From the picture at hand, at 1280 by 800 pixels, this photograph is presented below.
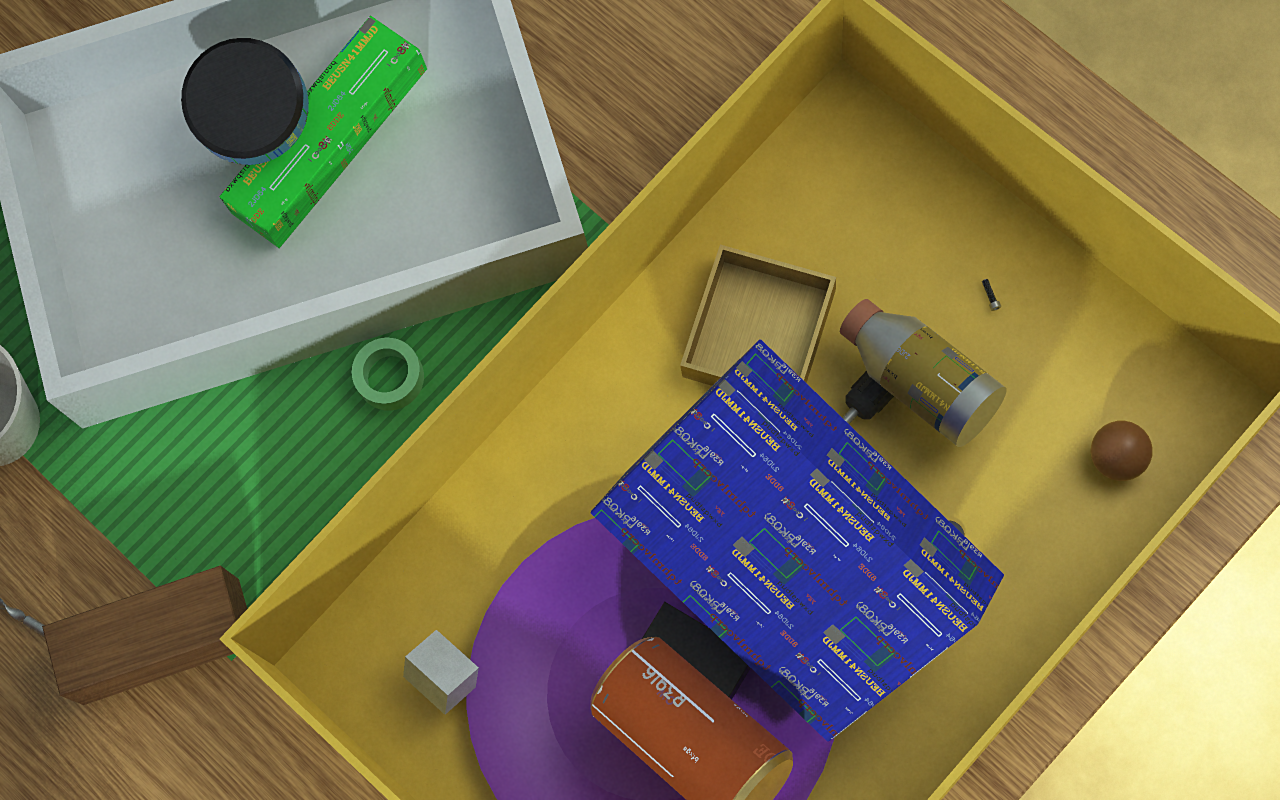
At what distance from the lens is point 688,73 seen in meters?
1.573

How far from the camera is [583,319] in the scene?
1.497 metres

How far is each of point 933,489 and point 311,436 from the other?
17.11 inches

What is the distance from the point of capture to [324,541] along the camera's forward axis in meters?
1.379

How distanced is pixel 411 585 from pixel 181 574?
0.162 meters

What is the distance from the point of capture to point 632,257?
148.9 cm

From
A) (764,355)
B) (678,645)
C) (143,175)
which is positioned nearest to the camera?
(764,355)

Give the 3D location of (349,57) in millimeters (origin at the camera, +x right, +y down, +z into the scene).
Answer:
(-208, -246, 1550)

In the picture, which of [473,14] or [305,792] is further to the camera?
[473,14]

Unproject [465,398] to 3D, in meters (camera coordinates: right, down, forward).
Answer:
(-0.114, -0.001, 1.409)

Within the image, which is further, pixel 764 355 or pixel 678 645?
pixel 678 645

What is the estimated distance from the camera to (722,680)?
55.97 inches

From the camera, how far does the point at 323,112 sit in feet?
5.054

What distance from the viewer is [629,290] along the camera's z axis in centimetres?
152.8

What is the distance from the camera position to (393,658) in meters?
1.470

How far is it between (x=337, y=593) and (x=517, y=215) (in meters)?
0.298

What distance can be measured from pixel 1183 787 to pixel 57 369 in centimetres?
114.8
